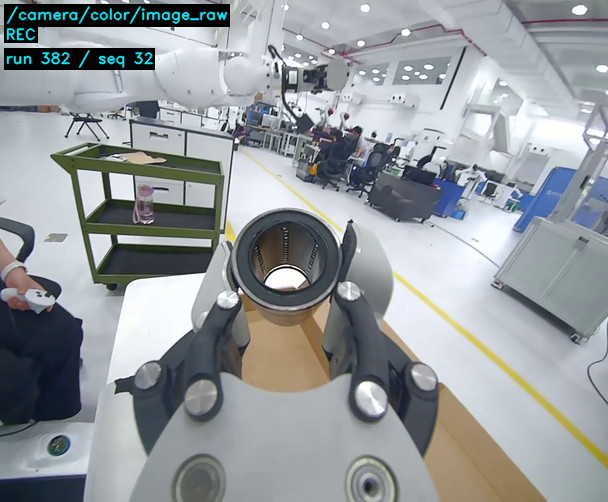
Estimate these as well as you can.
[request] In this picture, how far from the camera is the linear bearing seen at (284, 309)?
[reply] About 10 centimetres.
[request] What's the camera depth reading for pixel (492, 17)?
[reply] About 238 centimetres.
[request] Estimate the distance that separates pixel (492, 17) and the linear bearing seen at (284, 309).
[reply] About 435 centimetres.
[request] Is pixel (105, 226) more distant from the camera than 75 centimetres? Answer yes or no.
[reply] Yes.
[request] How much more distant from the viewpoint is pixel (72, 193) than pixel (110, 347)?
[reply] About 111 centimetres.
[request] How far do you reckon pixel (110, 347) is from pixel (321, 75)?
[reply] About 138 centimetres.
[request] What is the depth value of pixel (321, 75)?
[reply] About 48 centimetres.
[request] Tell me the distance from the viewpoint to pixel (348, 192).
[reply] About 415 centimetres.
